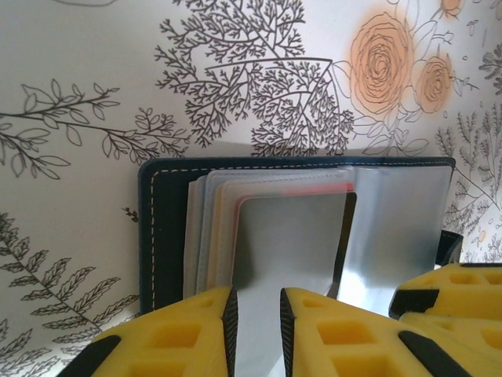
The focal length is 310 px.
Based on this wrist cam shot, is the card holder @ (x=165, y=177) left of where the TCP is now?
yes
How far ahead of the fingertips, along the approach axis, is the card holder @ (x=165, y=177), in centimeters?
0.9 centimeters ahead.
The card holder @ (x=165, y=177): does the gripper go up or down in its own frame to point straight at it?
You'd move up.
